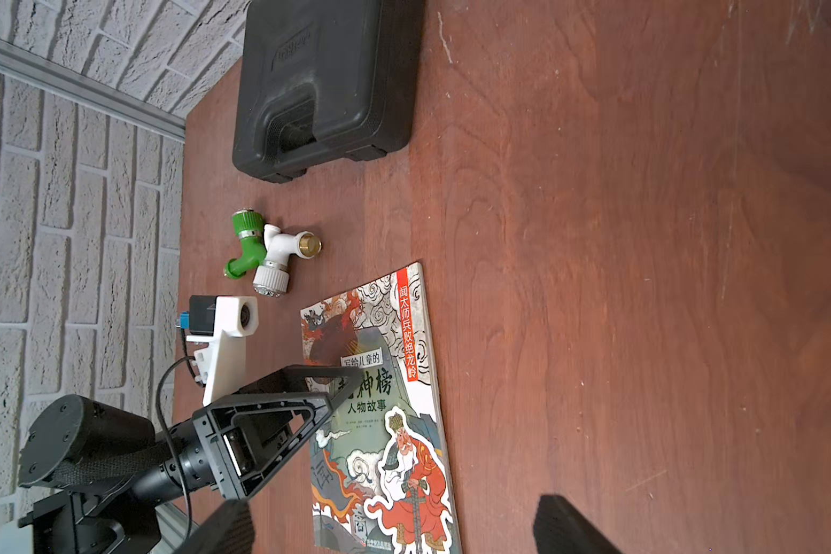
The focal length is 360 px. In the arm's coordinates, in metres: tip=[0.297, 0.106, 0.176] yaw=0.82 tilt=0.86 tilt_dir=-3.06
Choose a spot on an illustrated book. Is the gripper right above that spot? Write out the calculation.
Illustrated book: at (389, 445)
Where the gripper would land: (579, 417)
Gap right in the image ≈ -0.159 m
Gap up in the image ≈ -0.043 m
Image right, in the arm's axes = (cos(yaw), sin(yaw)) = (cos(0.82), sin(0.82)) = (0.682, 0.731)
Image up, in the arm's axes = (-sin(yaw), cos(yaw)) = (-0.731, 0.682)
Move = gap right × image right + gap up × image up = -0.159 × (0.682, 0.731) + (-0.043) × (-0.731, 0.682) = (-0.077, -0.146) m
Goal = tip + move = (0.297, 0.106) + (-0.077, -0.146) = (0.220, -0.040) m
Length of the move = √((-0.077)² + (-0.146)²) = 0.165 m
Lined up (within 0.02 m)? 0.165 ≥ 0.02, so no
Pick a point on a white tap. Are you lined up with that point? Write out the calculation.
White tap: at (282, 256)
Where the gripper would land: (579, 417)
Gap right in the image ≈ -0.316 m
Gap up in the image ≈ 0.138 m
Image right, in the arm's axes = (cos(yaw), sin(yaw)) = (cos(0.82), sin(0.82)) = (0.682, 0.731)
Image up, in the arm's axes = (-sin(yaw), cos(yaw)) = (-0.731, 0.682)
Move = gap right × image right + gap up × image up = -0.316 × (0.682, 0.731) + 0.138 × (-0.731, 0.682) = (-0.316, -0.137) m
Goal = tip + move = (0.297, 0.106) + (-0.316, -0.137) = (-0.019, -0.031) m
Length of the move = √((-0.316)² + (-0.137)²) = 0.344 m
Lined up (within 0.02 m)? 0.344 ≥ 0.02, so no
